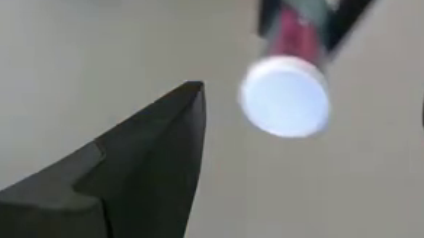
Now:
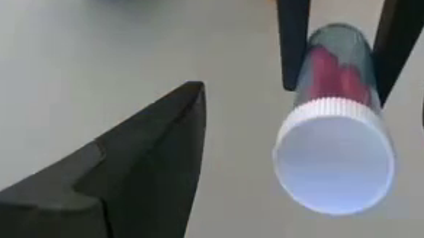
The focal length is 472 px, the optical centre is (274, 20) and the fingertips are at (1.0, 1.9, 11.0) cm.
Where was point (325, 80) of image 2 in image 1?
[291, 40]
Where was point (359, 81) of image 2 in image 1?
[315, 43]
